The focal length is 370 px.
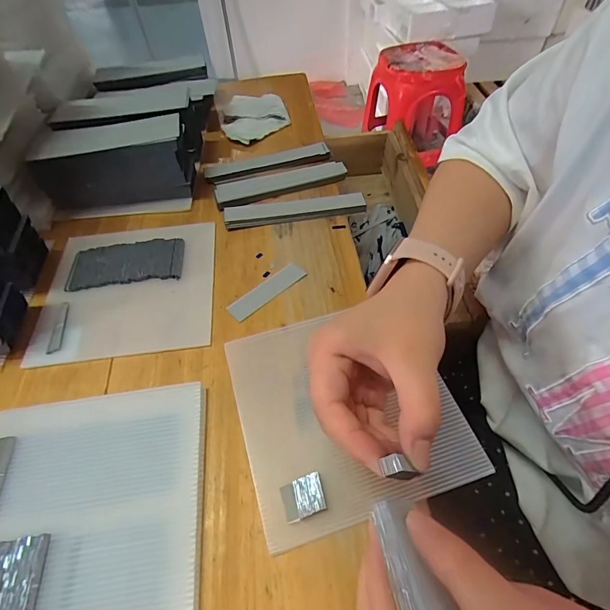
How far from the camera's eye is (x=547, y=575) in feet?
1.155

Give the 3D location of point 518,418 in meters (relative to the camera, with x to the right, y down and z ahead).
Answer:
(0.203, 0.108, 0.355)

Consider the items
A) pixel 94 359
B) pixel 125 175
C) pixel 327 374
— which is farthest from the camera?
pixel 125 175

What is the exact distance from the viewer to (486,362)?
1.326 feet

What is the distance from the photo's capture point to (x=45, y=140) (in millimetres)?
399

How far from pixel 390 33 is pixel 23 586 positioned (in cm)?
247.3

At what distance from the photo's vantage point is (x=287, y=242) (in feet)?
1.291

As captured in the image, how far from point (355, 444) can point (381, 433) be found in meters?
0.033

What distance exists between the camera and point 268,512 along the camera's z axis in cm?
23.9

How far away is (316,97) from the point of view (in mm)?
2218

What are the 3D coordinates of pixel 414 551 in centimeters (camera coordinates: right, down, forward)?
(4.5, 10.3, 15.5)

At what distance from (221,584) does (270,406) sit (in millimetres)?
111

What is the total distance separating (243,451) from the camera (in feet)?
0.877

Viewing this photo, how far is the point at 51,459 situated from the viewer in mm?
263

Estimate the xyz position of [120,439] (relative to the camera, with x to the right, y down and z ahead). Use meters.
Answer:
(-0.133, 0.097, 0.269)

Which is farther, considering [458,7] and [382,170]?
[458,7]

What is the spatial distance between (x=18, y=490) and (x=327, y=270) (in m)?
0.292

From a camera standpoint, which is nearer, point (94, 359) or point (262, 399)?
point (262, 399)

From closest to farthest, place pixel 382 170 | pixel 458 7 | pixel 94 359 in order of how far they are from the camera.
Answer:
pixel 94 359, pixel 382 170, pixel 458 7

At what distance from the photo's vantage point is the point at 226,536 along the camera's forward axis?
23.6cm

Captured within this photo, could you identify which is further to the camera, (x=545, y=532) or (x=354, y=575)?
(x=545, y=532)

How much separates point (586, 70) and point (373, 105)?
1.935 metres

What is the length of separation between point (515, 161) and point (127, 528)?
1.234 feet
